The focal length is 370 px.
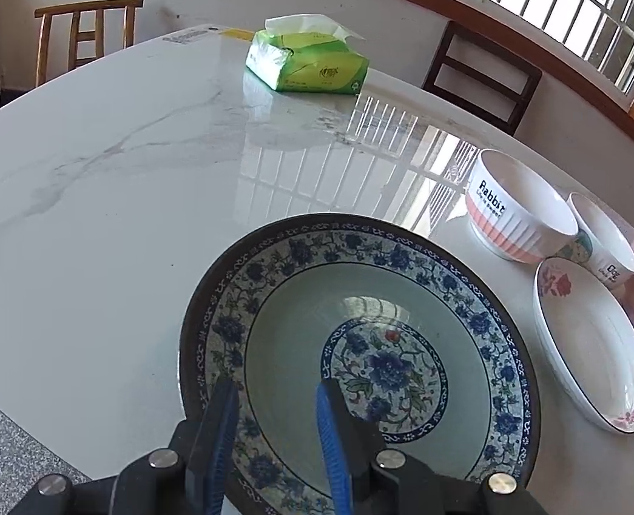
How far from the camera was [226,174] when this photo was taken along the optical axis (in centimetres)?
27.7

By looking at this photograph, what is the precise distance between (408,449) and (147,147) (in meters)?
0.286

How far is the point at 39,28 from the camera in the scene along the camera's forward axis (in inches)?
43.13

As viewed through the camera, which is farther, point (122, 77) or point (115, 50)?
point (115, 50)

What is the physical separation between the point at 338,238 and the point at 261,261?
0.053 metres

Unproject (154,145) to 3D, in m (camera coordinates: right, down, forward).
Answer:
(-0.133, -0.096, 0.281)

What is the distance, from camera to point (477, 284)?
0.226 metres

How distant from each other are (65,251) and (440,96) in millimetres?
1154

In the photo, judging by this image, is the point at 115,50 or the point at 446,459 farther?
the point at 115,50

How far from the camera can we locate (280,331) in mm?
180

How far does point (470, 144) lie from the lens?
49.4 cm

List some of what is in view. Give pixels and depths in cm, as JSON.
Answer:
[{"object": "ribbed pink-and-white bowl", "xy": [518, 215], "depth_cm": 25.7}, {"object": "white marble table", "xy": [88, 208], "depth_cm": 21.6}, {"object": "white rose plate", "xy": [585, 347], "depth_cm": 26.7}, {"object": "green tissue pack", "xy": [306, 63], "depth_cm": 40.0}, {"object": "blue-and-white floral plate", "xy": [360, 354], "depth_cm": 18.7}]

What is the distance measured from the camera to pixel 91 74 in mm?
365

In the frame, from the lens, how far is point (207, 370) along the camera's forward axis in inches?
5.63

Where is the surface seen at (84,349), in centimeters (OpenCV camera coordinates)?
(-11.4, 4.4, 15.4)

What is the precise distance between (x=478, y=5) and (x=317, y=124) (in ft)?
3.378

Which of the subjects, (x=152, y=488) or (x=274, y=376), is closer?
(x=152, y=488)

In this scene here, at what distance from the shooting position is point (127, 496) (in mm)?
54
